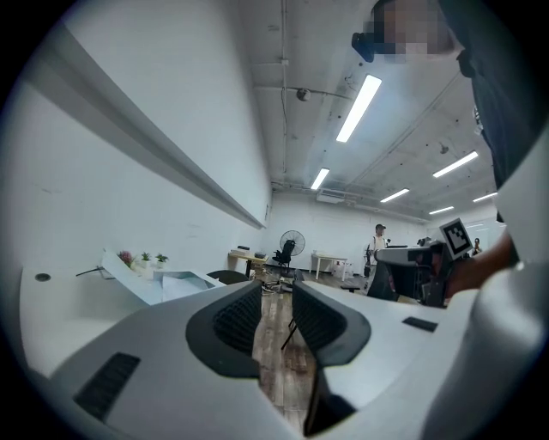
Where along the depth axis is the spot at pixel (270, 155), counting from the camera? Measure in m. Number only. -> 3.081
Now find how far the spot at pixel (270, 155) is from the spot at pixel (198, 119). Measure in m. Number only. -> 2.603
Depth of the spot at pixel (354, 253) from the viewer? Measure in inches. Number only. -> 187.8
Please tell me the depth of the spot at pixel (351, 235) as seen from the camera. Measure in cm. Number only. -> 491.4
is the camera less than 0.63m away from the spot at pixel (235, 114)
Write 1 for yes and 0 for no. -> 0
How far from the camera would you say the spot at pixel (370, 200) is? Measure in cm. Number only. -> 495.5
